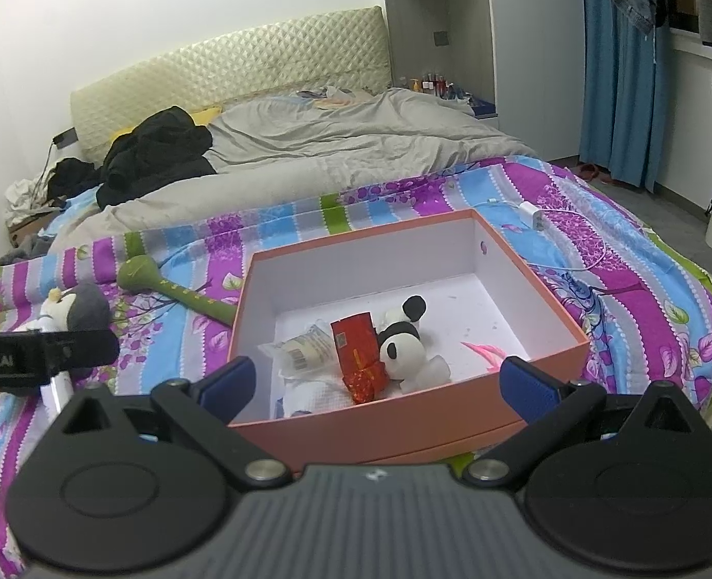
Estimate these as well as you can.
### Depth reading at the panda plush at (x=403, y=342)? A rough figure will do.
43 centimeters

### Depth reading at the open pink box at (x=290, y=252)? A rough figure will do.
54 centimeters

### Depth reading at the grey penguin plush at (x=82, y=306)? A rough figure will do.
57 centimeters

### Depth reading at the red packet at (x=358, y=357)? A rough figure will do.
42 centimeters

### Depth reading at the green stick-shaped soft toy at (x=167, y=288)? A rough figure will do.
67 centimeters

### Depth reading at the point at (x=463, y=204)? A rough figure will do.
78 centimeters

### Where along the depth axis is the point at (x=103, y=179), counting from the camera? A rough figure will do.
111 centimeters

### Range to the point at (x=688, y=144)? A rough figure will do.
139 centimeters

